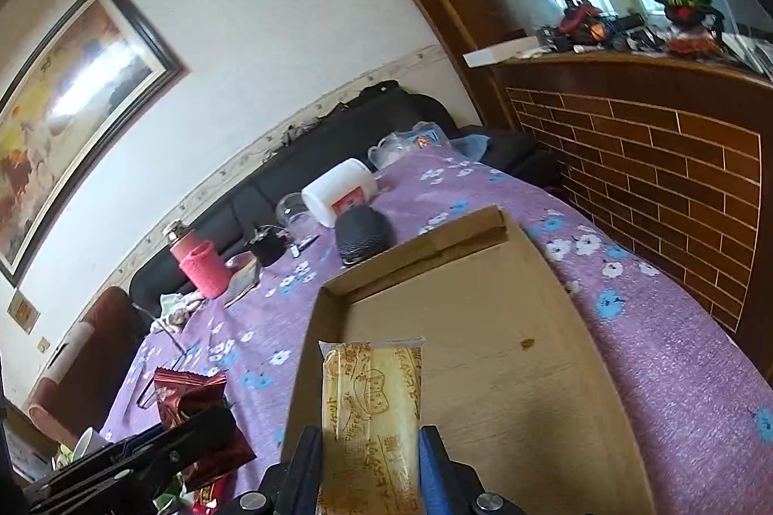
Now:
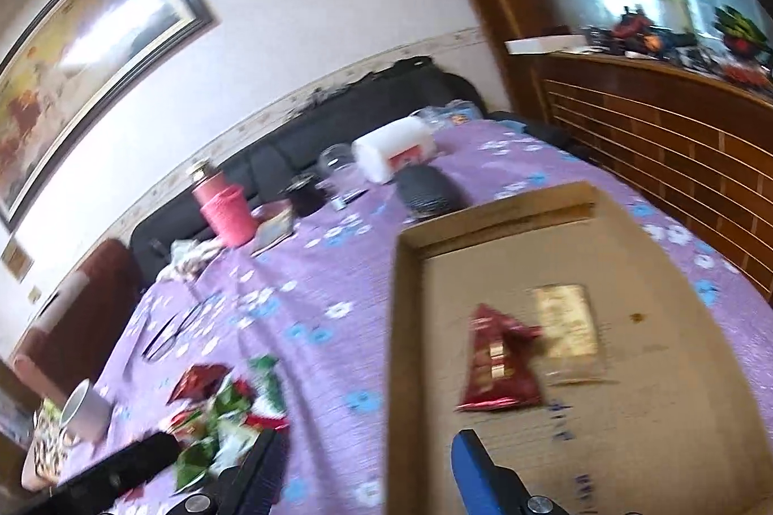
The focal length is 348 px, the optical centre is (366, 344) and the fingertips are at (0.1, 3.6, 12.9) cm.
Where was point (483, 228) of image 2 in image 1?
[401, 267]
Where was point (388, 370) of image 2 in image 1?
[290, 412]
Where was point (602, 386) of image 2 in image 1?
[488, 415]
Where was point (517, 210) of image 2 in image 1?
[430, 245]
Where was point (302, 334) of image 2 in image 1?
[251, 381]
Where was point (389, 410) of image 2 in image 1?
[286, 443]
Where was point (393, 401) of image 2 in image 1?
[293, 437]
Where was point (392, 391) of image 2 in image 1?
[290, 427]
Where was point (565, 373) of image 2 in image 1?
[452, 406]
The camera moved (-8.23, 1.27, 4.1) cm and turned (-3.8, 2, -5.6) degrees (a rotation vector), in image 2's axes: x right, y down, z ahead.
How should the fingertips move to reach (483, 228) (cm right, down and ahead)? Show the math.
Same point in image 1: (401, 267)
Lens distortion: too large to triangulate
Depth ≈ 30.5 cm
Right of the camera ≈ 11.1 cm
Down from the camera ≈ -11.1 cm
Offset = (right, down, depth) - fingertips = (11.1, -11.1, 30.5) - (0.1, 3.6, 12.9) = (11.0, -14.7, 17.6) cm
Between the fingers? no
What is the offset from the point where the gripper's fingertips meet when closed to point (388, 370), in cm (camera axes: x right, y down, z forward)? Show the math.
Same point in image 1: (290, 412)
Lens distortion: small
Without the rotation = (290, 412) rotated by (3.8, -2, 5.6) degrees = (273, 381)
Shift in x = 273 - 388 = -115 px
Pixels from centre = 273 - 366 = -93 px
Depth = (focal length * move right - pixels from centre * move ahead) / shift = (348 * (-8.23) - (-93) * 4.1) / (-115) = (-2864.04 - (-381.3)) / (-115) = -2482.74 / (-115) = 21.6 cm
Right of the camera = (x - centre x) * depth / focal length = (388 - 366) * 21.6 / 348 = 1.4 cm
Down from the camera = (y - centre y) * depth / focal length = (370 - 344) * 21.6 / 348 = 1.6 cm
Offset = (right, down, depth) - fingertips = (1.4, 1.6, 21.6) - (0.1, 3.6, 12.9) = (1.3, -2.0, 8.7) cm
Between the fingers? no
